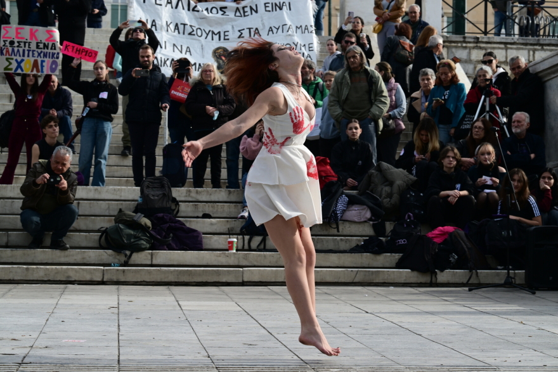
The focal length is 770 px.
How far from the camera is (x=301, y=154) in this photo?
4746 mm

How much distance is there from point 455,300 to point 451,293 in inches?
23.6

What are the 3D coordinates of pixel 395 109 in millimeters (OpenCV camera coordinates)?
(1816, -1187, 12008)

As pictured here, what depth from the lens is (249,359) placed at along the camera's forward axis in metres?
4.48

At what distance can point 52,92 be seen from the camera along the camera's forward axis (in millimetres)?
12609

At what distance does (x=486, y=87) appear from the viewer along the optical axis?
472 inches

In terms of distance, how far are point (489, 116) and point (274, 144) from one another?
8109 mm

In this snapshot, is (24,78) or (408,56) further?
(408,56)

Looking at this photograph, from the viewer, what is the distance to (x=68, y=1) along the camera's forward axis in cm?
1394

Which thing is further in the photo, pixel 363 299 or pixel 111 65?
pixel 111 65

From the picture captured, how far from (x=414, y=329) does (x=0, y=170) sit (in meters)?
8.42

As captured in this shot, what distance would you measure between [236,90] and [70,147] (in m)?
7.89

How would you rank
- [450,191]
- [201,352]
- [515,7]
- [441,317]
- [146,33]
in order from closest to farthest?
[201,352], [441,317], [450,191], [146,33], [515,7]

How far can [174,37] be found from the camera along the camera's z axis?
1471 centimetres

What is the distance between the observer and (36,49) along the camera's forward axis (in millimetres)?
11633

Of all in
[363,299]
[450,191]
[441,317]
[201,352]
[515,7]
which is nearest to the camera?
[201,352]

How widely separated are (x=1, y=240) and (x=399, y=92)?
250 inches

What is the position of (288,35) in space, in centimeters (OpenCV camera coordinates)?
(19, -293, 1496)

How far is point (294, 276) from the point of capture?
4598 millimetres

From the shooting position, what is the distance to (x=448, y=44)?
17984mm

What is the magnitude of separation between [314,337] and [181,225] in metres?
5.53

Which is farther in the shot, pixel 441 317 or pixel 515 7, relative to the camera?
pixel 515 7

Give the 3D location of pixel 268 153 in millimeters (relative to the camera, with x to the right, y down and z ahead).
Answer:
(-64, -199, 4727)
